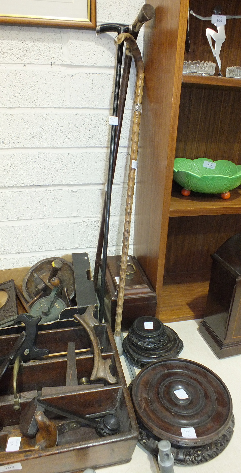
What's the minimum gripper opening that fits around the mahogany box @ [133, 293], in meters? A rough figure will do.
0.15m.
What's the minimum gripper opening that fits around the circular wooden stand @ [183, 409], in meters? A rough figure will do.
0.26m.
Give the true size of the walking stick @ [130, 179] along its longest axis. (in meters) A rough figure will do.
0.88m.
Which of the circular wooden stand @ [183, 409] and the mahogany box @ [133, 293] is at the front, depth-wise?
The circular wooden stand.
